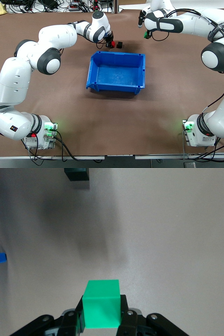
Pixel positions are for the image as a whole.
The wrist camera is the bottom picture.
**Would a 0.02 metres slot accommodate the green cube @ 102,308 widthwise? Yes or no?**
no

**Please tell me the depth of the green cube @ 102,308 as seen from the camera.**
approximately 0.126 metres

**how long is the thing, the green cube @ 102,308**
approximately 0.049 metres

